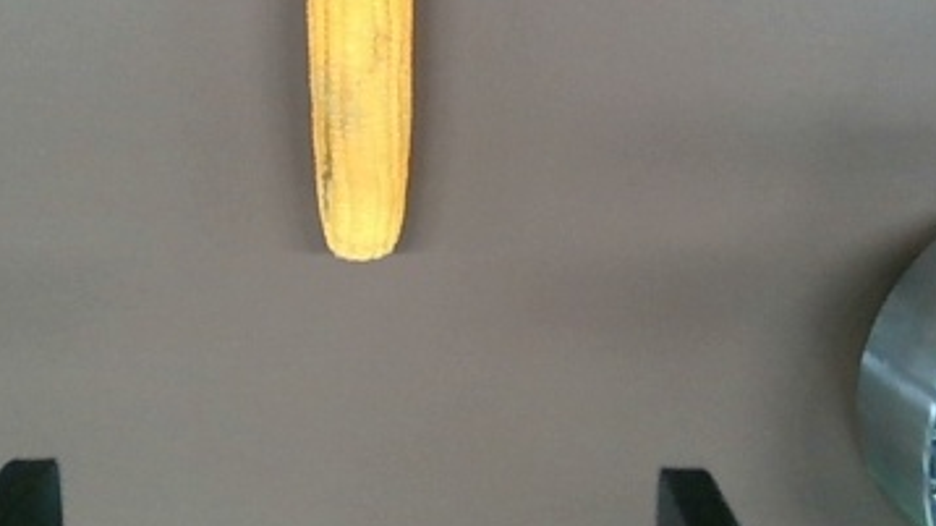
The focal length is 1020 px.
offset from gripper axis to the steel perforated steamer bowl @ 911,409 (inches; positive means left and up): (-10, -5)
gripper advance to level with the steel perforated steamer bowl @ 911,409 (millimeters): 317
